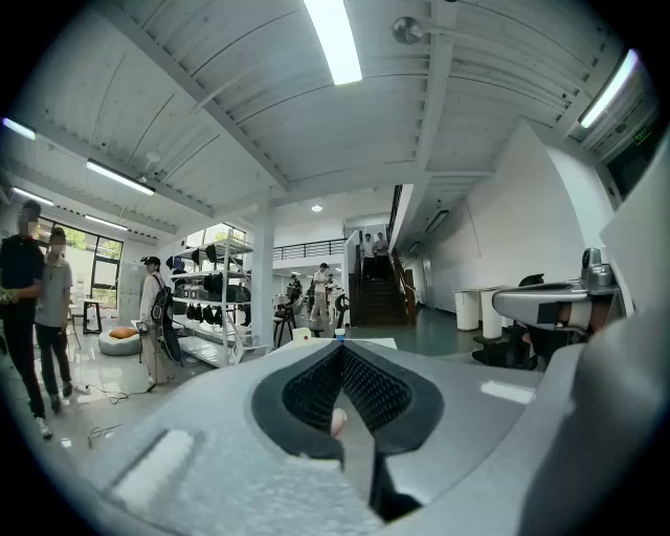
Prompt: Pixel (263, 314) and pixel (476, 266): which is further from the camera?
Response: pixel (476, 266)

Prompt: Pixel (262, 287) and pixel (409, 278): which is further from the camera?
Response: pixel (409, 278)

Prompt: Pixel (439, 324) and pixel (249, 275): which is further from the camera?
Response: pixel (439, 324)

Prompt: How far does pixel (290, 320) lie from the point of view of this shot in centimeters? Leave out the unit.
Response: 267

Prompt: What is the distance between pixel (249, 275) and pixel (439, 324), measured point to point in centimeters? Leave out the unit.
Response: 382

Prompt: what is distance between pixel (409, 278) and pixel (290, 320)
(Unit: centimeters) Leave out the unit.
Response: 272

